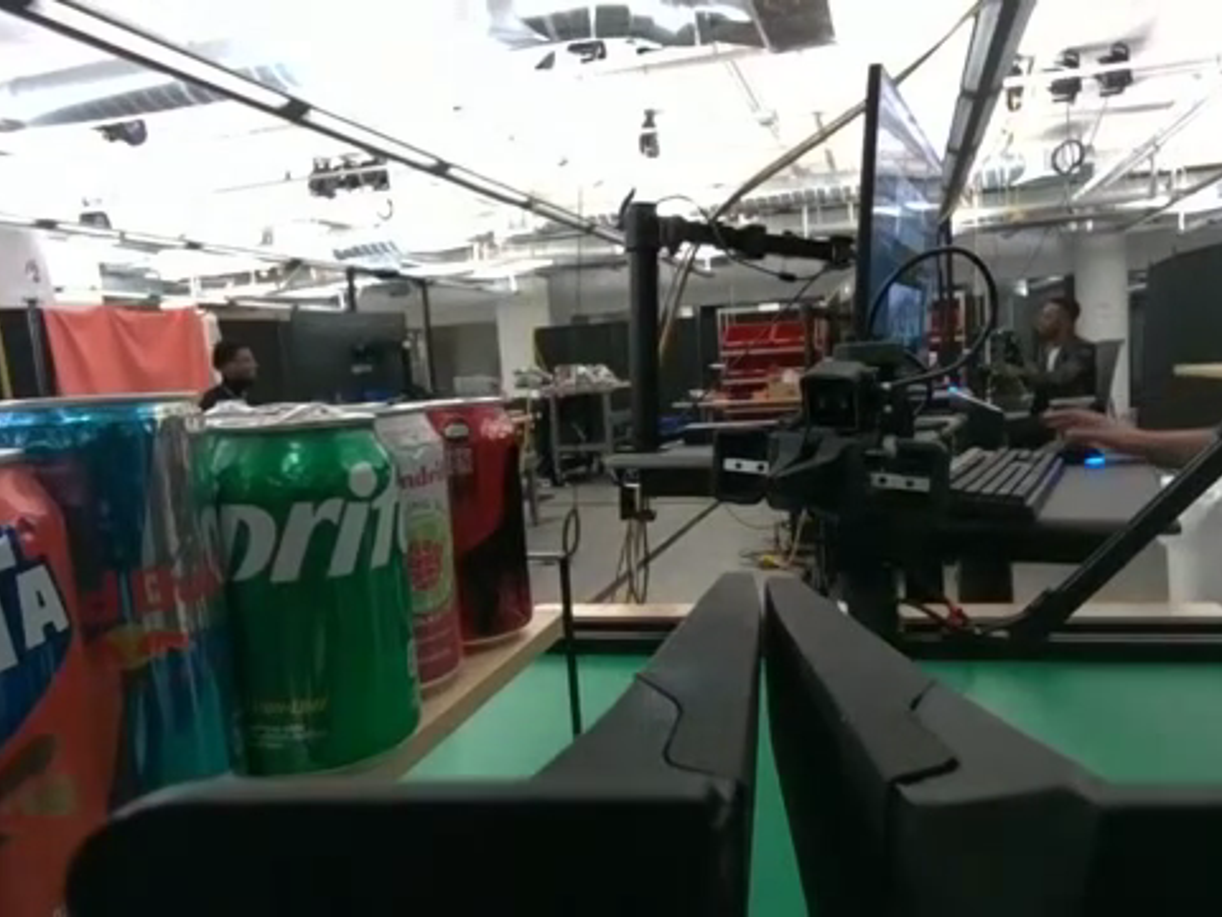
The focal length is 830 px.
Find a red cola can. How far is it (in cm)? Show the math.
Position in the image: (469, 421)
Endpoints: (468, 400), (504, 636)
Span in pixels = sqrt((504 - 468)**2 + (636 - 400)**2) = 239 px
Actual span ~ 11.9 cm
Distance from the camera = focal length * actual span / span in pixels = 830 * 11.9 / 239 = 41.3 cm
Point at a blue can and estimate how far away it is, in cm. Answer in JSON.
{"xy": [108, 447], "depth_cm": 22.0}
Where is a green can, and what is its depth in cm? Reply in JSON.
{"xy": [301, 462], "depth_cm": 26.5}
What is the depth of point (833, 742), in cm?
7.2
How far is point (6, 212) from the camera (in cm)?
451.5
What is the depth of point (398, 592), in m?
0.30
